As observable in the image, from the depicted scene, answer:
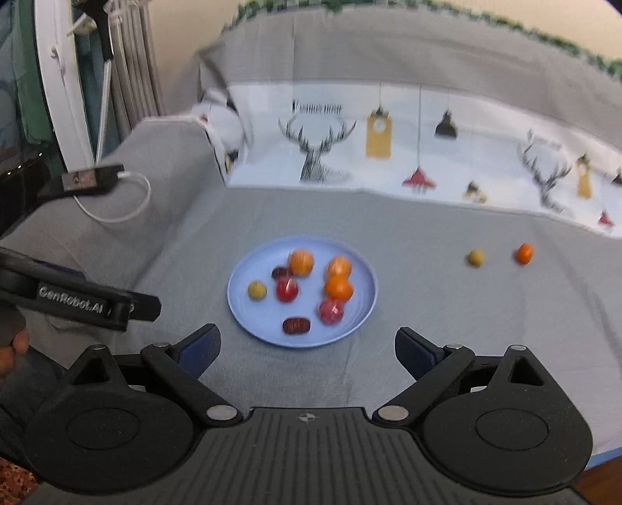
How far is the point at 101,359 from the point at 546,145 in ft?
2.88

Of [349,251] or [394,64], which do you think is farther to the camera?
[394,64]

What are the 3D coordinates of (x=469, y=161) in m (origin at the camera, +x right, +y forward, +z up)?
(0.390, 0.598, 0.241)

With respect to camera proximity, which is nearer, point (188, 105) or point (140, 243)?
point (140, 243)

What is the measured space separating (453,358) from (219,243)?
18.14 inches

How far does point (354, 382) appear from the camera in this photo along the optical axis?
0.30m

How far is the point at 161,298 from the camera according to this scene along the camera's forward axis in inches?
15.55

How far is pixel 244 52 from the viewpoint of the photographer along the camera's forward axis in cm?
60.4

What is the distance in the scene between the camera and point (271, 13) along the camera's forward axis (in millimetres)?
574

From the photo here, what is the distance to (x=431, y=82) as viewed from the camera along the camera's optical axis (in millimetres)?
552

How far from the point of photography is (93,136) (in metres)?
0.76

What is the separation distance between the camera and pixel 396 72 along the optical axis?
0.56m

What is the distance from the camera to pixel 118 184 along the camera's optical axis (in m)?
0.37

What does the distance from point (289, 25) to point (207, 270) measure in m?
0.64

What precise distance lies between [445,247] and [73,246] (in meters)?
0.57

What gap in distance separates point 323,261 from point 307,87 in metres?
0.47

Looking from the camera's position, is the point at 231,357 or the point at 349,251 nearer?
the point at 231,357

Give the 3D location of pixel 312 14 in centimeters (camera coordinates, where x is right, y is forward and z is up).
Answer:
(0.9, 54.4, 63.1)

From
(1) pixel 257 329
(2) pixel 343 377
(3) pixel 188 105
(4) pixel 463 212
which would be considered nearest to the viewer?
(2) pixel 343 377

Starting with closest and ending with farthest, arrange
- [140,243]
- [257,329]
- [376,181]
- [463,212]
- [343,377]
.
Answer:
1. [343,377]
2. [257,329]
3. [140,243]
4. [463,212]
5. [376,181]

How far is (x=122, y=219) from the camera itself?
330 mm

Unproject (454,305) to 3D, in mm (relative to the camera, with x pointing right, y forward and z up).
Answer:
(204, 369, -62)

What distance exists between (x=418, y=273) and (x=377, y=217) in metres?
0.16
